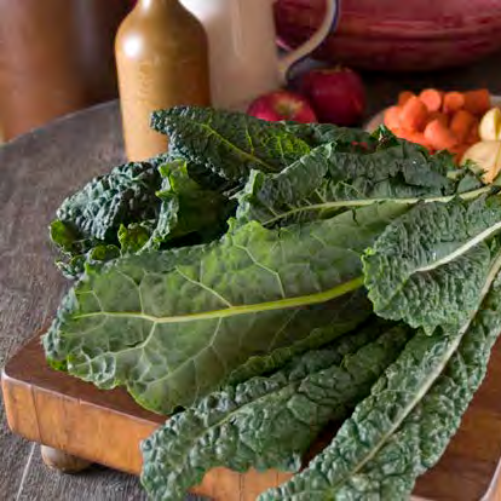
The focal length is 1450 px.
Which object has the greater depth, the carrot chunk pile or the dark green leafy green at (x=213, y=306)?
That's the carrot chunk pile.
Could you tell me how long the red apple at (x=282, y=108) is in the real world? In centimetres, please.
Around 7 cm long.
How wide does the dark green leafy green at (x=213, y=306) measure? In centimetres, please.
roughly 9 cm
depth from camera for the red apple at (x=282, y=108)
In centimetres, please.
152 cm or so.
